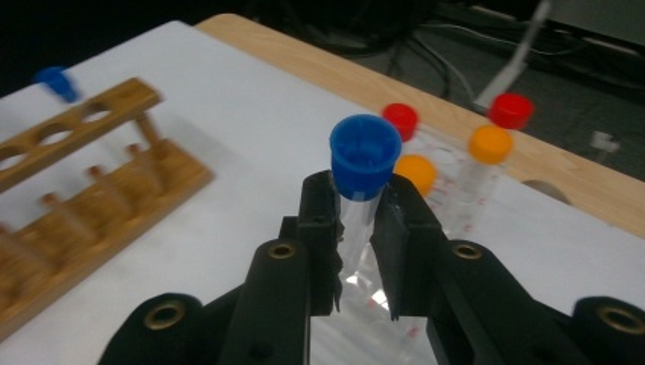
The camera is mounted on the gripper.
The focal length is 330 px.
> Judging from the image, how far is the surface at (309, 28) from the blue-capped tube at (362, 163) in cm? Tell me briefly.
Looks like 160.0 centimetres.
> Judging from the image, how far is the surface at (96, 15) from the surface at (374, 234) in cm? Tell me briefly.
Looks like 103.5 centimetres.
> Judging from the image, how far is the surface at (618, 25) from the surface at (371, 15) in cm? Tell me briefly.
Looks like 91.6 centimetres.
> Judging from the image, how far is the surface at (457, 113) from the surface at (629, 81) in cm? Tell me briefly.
Looks like 163.7 centimetres.
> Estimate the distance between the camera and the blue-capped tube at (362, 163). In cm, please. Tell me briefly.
Looks like 7.1 centimetres.
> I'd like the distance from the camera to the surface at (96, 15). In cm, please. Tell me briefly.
It's about 82.9 centimetres away.
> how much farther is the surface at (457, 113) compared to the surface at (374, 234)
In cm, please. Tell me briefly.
Looks like 30.8 centimetres.
